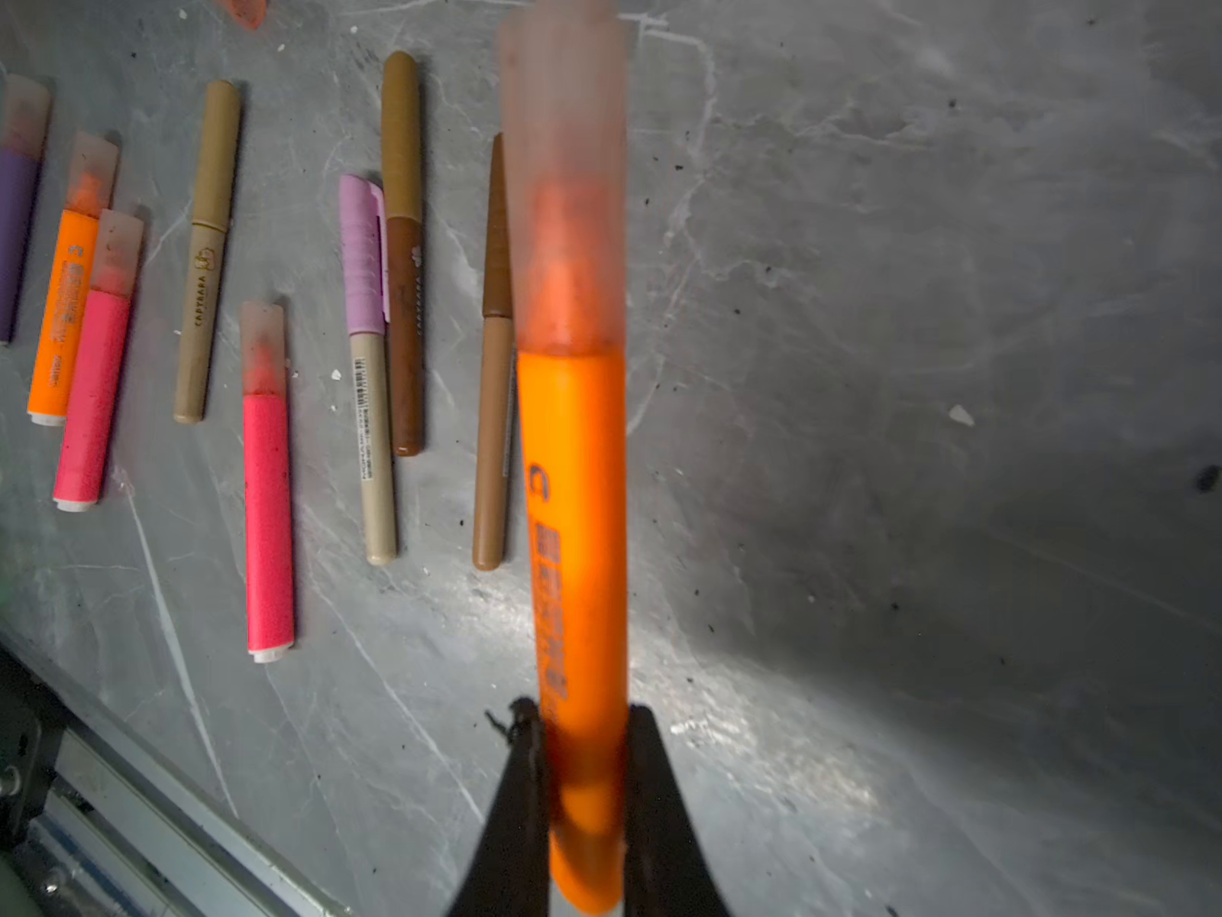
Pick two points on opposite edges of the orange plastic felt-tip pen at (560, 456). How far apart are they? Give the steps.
Physical size: about 1.4 cm
Edges: (524, 458), (625, 453)
Size in the image = sqrt((625 - 524)^2 + (458 - 453)^2) = 101 px
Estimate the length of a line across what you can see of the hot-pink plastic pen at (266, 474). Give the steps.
Physical size: about 13.2 cm
Edges: (261, 303), (272, 660)
Size in the image = sqrt((272 - 261)^2 + (660 - 303)^2) = 357 px
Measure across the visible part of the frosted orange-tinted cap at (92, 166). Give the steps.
Physical size: about 3.7 cm
Edges: (83, 213), (99, 137)
Size in the image = sqrt((99 - 83)^2 + (213 - 137)^2) = 78 px
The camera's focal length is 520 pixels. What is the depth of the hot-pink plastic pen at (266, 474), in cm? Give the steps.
Distance = focal length * physical size / size in the image = 520 * 13.2 / 357 = 19.2 cm
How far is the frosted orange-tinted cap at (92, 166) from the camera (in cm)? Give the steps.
Distance = focal length * physical size / size in the image = 520 * 3.7 / 78 = 24.7 cm
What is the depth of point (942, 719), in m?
0.136
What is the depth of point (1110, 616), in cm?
12.6
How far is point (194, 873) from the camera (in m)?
0.221
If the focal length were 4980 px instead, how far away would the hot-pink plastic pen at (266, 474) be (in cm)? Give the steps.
Distance = focal length * physical size / size in the image = 4980 * 13.2 / 357 = 184.1 cm
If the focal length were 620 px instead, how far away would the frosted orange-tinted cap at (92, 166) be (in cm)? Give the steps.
Distance = focal length * physical size / size in the image = 620 * 3.7 / 78 = 29.4 cm
